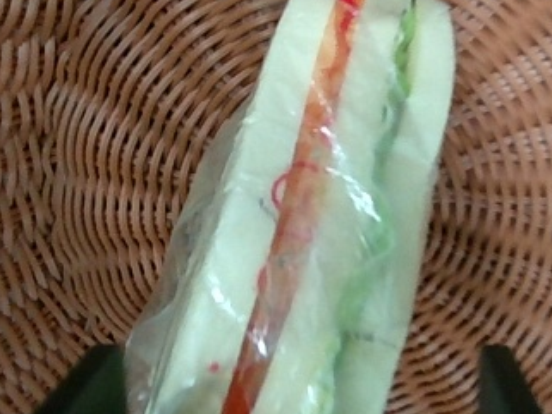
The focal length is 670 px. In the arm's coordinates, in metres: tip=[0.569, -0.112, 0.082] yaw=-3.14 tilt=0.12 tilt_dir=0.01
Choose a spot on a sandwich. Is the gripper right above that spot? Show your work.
Sandwich: pixel (310, 296)
Where the gripper would land: (307, 361)
Offset right in the image ≈ 0.005 m
Offset up in the image ≈ 0.026 m
Image right, in the arm's axes = (cos(yaw), sin(yaw)) = (cos(-3.14), sin(-3.14)) = (-1.000, -0.002)
Image up, in the arm's axes = (-sin(yaw), cos(yaw)) = (0.002, -1.000)
Move = offset right * image right + offset up * image up = 0.005 * (-1.000, -0.002) + 0.026 * (0.002, -1.000) = (-0.005, -0.026) m
Goal = tip + move = (0.569, -0.112) + (-0.005, -0.026) = (0.564, -0.138) m
Distance to move = sqrt((-0.005)^2 + (-0.026)^2) = 0.026 m
Lined up (within 0.02 m)? 0.026 >= 0.02, so no
